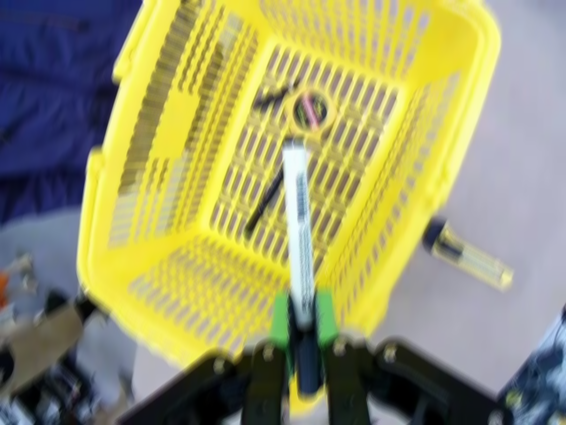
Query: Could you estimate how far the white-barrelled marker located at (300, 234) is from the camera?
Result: 5.2 inches
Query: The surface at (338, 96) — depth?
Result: 14.0 inches
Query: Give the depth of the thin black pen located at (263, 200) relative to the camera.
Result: 15.4 inches
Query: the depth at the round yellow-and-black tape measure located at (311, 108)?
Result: 13.5 inches
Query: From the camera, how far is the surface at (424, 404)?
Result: 3.2 inches
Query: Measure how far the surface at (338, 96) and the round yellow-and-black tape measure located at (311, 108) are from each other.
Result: 1.6 inches
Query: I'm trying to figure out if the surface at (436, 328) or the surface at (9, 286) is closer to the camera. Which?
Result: the surface at (436, 328)
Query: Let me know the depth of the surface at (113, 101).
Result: 15.9 inches
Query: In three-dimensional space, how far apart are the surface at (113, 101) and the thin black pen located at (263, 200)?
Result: 10.6 inches
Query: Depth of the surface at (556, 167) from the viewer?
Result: 11.7 inches
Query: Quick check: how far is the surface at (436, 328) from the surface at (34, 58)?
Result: 24.4 inches
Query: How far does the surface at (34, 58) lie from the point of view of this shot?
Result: 10.4 inches
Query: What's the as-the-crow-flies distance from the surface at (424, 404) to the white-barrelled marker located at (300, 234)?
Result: 3.2 inches
